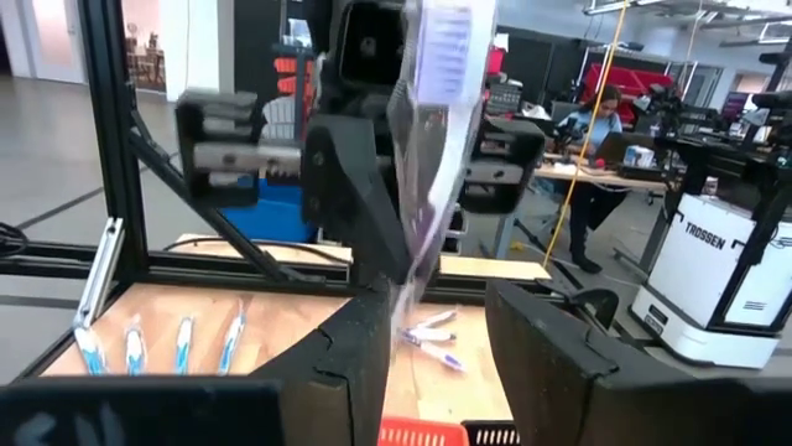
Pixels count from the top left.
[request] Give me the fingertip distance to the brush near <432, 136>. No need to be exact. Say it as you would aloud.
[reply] forty-five millimetres
